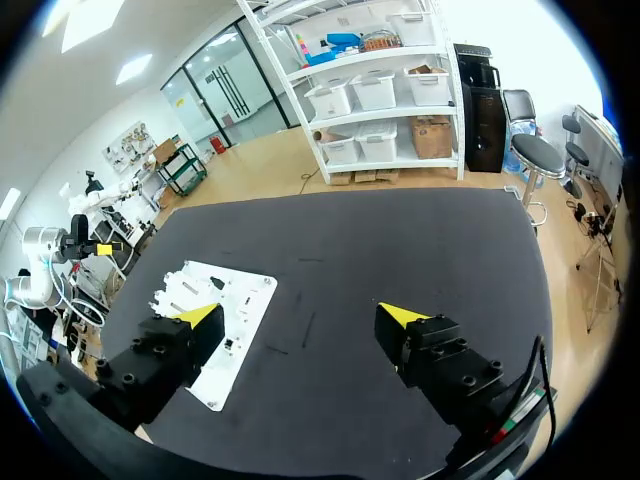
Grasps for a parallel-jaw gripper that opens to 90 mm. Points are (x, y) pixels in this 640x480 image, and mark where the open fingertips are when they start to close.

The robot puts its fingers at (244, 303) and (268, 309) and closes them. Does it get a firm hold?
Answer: Yes

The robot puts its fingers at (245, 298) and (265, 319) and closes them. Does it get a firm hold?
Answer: Yes

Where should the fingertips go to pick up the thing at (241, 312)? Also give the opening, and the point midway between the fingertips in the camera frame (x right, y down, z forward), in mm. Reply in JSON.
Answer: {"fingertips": [[246, 322], [265, 287]], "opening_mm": 68, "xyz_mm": [-85, 117, 326]}

